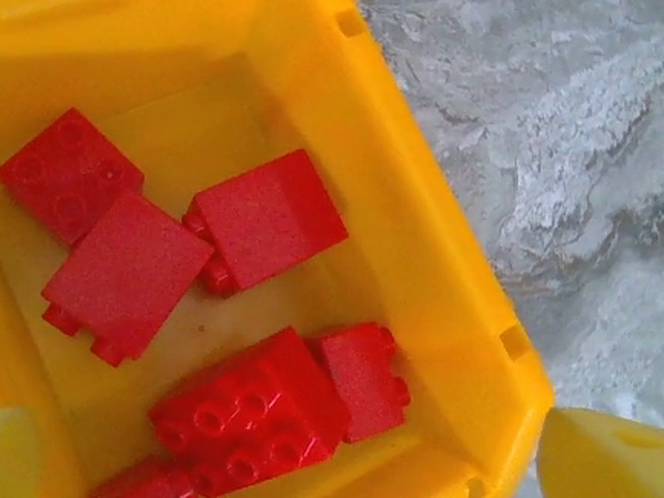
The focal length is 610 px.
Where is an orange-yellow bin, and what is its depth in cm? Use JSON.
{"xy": [219, 49], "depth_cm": 19.3}
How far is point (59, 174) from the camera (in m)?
0.18
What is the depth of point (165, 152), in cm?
20.9
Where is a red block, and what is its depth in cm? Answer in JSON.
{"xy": [266, 219], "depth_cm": 18.0}
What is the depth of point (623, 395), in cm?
24.0
